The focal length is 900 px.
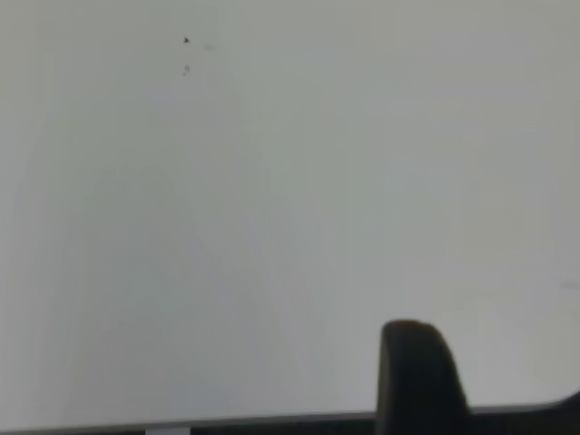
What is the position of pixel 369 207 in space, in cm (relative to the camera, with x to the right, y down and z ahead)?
(4.6, -0.6, 52.3)

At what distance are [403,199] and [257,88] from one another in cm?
11.4

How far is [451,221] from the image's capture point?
52.0 cm

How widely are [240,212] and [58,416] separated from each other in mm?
150

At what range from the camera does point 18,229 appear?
0.516 m

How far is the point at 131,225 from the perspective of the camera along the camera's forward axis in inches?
20.38

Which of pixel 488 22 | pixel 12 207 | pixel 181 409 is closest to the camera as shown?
pixel 181 409

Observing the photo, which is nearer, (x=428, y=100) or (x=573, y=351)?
(x=573, y=351)

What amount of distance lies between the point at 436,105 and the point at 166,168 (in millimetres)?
169

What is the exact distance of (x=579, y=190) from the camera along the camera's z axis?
52.8 centimetres

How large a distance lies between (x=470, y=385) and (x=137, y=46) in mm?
288

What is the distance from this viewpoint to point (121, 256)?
51.0 centimetres

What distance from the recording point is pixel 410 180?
530 millimetres

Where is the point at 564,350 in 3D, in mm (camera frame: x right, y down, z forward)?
(145, 70, 490)

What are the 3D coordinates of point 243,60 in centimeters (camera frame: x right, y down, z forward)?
(-3.0, -9.9, 56.4)

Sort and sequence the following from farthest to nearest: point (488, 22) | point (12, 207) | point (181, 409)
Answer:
point (488, 22) → point (12, 207) → point (181, 409)

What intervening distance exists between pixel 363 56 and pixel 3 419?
30.0 centimetres

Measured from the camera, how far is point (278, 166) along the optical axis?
0.533 metres

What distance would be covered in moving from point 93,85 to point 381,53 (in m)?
0.182

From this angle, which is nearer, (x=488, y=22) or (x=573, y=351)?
(x=573, y=351)

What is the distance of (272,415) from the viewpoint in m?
0.476

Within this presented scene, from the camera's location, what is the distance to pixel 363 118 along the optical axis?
1.795ft

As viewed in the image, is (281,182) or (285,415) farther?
(281,182)
